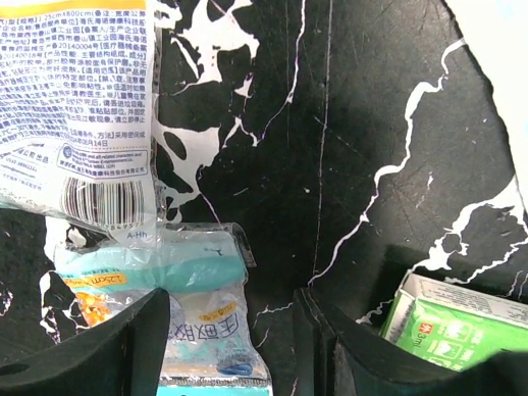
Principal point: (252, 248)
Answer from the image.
I'm trying to figure out where the printed white pack is compared to the tips of the gripper fingers. Can you give me x, y, z in mm? The axes follow the camera: x forward, y left, z up.
Answer:
(-37, 46, 58)
Determine the 3D coordinates of the teal-edged packet in the camera frame, defined as x forward, y left, z up, and express them in mm.
Answer:
(151, 17, -26)
